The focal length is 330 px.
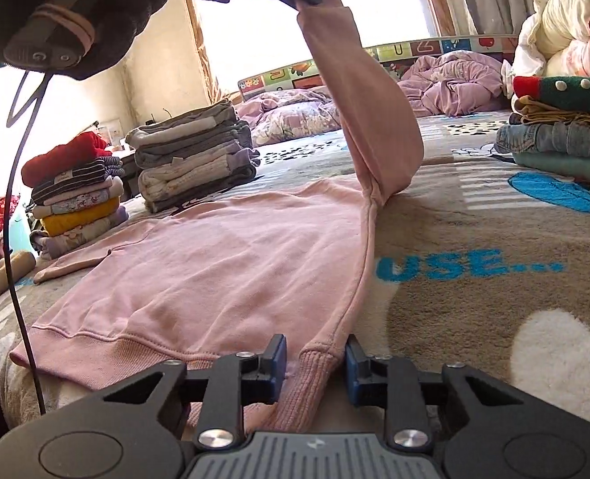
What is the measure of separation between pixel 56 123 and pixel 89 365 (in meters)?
2.210

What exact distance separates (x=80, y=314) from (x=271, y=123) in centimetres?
147.5

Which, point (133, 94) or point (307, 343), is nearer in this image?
point (307, 343)

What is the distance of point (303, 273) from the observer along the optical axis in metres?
0.214

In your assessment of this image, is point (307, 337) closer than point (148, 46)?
Yes

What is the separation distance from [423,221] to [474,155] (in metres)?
0.288

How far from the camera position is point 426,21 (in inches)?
59.10

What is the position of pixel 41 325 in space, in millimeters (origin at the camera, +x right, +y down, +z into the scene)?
(-263, 81, 259)

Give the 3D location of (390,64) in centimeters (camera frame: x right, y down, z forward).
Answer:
(50.2, -96.3, 157.6)

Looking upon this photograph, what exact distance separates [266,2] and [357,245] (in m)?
2.106

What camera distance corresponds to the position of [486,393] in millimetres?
68

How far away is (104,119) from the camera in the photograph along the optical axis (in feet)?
6.676

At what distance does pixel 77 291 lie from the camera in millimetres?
307

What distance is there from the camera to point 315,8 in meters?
0.235

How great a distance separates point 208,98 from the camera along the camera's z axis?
6.727 ft

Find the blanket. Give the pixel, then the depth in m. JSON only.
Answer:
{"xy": [496, 249], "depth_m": 0.188}

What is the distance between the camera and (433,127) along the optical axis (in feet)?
2.848

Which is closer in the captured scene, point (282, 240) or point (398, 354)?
point (398, 354)
